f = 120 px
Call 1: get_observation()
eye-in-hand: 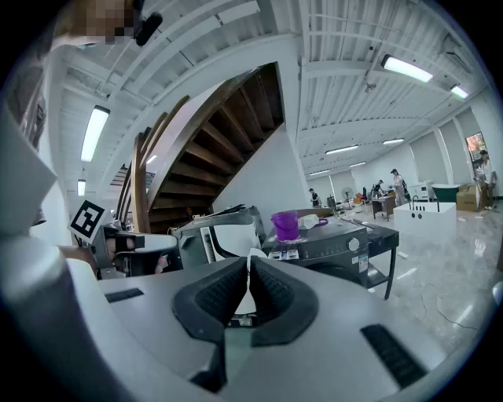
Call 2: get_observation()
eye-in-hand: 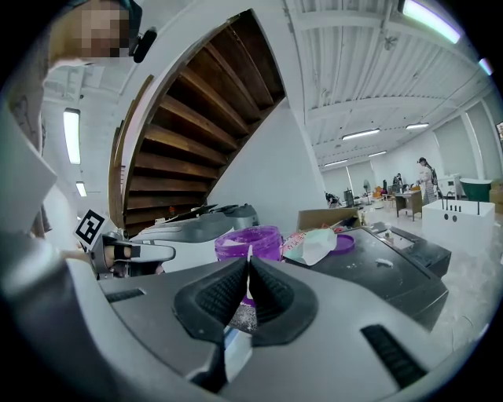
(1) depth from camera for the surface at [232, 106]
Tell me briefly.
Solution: About 1179 mm.
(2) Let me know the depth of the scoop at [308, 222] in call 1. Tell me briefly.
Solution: The depth is 810 mm.
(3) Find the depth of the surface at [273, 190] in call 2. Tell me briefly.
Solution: 1599 mm from the camera.
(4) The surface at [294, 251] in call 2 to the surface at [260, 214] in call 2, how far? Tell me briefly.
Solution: The distance is about 1288 mm.
